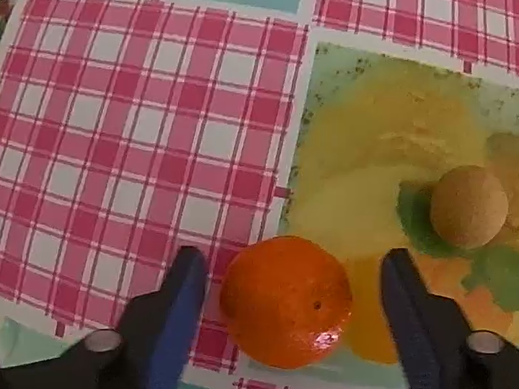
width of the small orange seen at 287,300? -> 1.3 inches.
